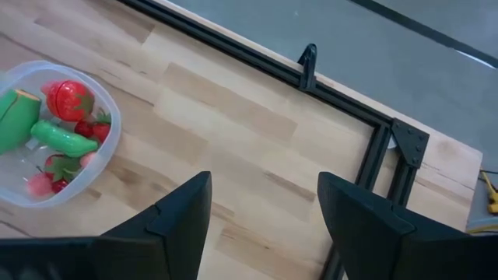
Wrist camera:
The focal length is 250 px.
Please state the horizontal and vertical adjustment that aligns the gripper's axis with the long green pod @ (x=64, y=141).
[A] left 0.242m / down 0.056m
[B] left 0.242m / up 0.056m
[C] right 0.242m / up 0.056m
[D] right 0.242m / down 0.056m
A
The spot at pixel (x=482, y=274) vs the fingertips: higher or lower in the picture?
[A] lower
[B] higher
A
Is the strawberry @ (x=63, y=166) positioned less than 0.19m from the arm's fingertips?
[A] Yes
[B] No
B
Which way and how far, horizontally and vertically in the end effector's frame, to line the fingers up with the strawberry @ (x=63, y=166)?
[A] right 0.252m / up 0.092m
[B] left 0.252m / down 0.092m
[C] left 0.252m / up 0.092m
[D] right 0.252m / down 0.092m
B
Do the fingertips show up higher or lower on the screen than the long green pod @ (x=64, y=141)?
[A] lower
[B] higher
A
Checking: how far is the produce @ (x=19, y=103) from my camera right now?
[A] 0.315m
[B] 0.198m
A
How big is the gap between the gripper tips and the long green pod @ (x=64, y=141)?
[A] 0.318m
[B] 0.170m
A
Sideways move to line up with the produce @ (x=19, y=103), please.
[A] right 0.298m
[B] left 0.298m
B
